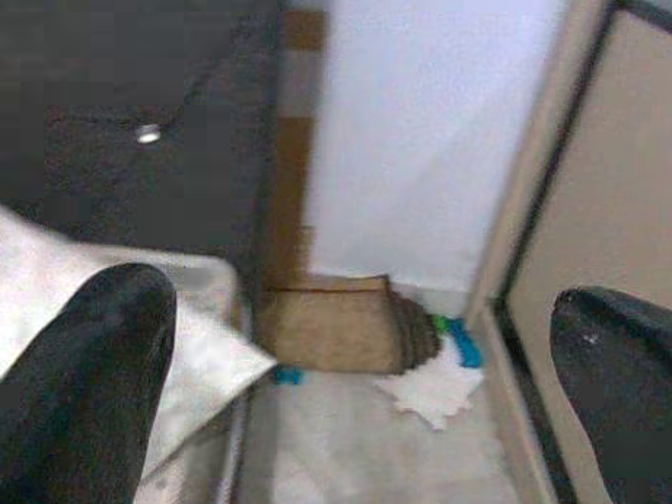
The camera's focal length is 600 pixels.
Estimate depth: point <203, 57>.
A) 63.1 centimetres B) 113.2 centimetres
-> A
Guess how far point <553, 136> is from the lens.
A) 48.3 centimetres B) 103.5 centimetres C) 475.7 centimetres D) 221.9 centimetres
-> B
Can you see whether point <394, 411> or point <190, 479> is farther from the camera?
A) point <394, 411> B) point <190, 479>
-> A
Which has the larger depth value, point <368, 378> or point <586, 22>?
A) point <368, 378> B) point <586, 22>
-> A
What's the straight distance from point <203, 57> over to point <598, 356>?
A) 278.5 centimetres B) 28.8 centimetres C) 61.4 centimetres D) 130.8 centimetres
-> C
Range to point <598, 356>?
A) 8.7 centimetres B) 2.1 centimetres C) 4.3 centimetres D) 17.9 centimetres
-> A
